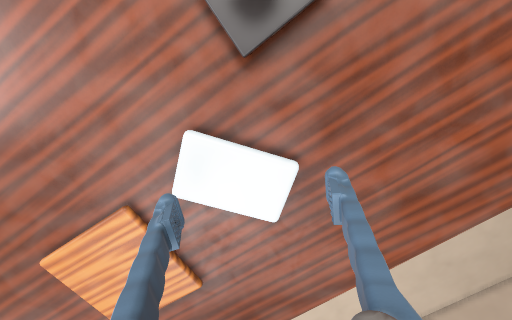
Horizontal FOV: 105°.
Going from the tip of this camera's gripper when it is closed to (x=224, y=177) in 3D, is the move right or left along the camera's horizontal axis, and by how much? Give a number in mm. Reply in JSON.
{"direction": "left", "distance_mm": 29}

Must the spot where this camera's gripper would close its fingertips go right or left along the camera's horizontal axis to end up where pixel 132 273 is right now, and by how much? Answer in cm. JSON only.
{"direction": "left", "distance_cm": 5.7}

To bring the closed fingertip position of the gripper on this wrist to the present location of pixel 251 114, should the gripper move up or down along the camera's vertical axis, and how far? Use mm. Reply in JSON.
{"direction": "up", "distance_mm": 76}

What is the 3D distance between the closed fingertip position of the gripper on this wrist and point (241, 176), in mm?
32

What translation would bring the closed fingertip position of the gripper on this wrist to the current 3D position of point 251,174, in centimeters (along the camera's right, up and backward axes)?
(-0.1, 1.7, -2.5)

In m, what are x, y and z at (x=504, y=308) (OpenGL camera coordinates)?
(1.488, -0.889, -1.187)

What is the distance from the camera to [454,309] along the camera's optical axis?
130.7cm

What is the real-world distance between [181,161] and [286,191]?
110mm

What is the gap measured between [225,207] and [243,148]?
67mm

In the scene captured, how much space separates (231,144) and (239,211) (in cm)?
7.3

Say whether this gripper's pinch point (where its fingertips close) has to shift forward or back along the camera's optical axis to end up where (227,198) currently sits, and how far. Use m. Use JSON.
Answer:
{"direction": "forward", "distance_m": 0.033}

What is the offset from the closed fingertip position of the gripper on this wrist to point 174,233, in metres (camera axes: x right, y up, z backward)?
(-0.054, -0.020, 0.035)

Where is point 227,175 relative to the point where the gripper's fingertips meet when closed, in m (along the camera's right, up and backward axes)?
(-0.026, 0.016, -0.025)

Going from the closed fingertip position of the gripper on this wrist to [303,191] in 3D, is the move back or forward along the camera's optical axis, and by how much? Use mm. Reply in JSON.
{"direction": "forward", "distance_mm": 48}

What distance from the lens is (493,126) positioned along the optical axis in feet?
0.665

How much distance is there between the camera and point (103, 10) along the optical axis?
16.5cm

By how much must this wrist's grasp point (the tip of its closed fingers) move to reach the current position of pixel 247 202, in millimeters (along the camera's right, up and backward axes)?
(-6, -13, -35)

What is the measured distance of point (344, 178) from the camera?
14.9cm

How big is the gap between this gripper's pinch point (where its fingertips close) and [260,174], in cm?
3.1

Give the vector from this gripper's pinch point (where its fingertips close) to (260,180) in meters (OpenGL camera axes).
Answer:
(0.008, 0.011, -0.027)
